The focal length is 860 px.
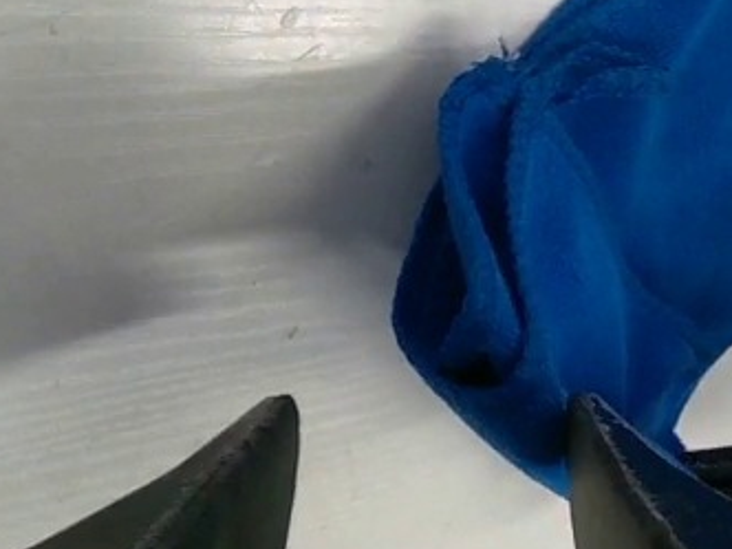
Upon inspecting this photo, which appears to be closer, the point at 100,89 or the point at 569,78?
the point at 100,89

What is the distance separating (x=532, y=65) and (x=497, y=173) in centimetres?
2.4

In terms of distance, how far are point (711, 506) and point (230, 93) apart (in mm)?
104

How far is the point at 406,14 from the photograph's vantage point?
0.531 ft

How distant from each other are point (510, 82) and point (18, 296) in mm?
100

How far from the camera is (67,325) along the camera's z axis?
0.162m

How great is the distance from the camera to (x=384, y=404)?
0.214 meters

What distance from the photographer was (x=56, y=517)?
0.598 ft

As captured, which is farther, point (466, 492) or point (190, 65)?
point (466, 492)

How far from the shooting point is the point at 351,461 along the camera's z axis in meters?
0.218

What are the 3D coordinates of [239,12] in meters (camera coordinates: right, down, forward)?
(-0.021, -0.044, 0.147)

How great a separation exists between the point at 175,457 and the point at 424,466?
7.3 cm

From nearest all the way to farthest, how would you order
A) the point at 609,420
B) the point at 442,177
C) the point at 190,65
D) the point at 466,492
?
the point at 609,420 < the point at 190,65 < the point at 442,177 < the point at 466,492

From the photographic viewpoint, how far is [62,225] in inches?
5.97

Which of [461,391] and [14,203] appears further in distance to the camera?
[461,391]

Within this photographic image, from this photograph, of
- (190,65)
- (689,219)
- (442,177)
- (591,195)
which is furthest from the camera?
(689,219)

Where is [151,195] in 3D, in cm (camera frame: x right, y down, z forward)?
(-3.7, -1.4, 15.6)

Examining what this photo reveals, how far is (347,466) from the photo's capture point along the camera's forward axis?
219 millimetres

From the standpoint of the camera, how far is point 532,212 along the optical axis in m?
0.180

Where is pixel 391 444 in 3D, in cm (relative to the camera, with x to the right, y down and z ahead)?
(0.7, 4.4, 22.3)

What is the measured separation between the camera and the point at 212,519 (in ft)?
0.322

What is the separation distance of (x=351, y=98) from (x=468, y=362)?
0.058 meters
